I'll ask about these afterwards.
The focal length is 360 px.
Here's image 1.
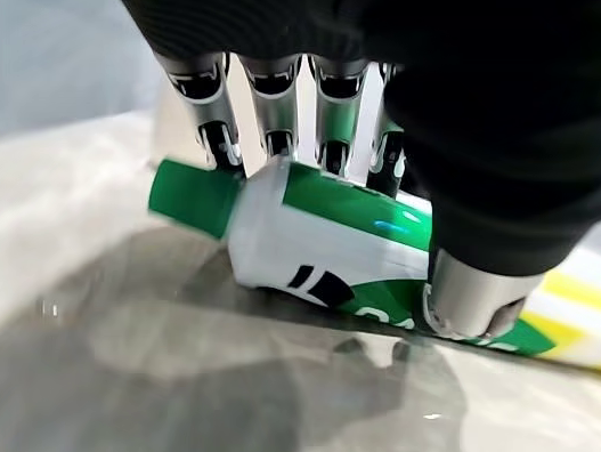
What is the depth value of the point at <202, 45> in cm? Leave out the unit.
8.2
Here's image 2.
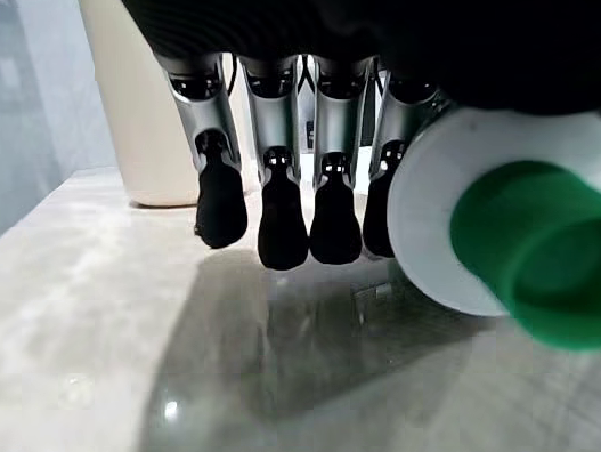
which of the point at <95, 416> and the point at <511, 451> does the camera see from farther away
point at <95, 416>
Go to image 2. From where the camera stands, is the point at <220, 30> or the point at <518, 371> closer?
point at <220, 30>
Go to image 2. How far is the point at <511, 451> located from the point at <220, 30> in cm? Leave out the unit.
11.8
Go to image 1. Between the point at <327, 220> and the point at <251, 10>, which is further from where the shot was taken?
point at <327, 220>
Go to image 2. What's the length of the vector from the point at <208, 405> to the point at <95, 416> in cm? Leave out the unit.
3.3
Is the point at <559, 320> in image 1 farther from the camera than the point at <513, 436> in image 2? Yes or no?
Yes
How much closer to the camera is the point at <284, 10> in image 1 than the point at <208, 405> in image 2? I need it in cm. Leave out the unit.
3.7
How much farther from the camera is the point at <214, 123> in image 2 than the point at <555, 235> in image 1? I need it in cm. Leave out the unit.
5.5
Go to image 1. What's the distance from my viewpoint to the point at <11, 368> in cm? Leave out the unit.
11.3
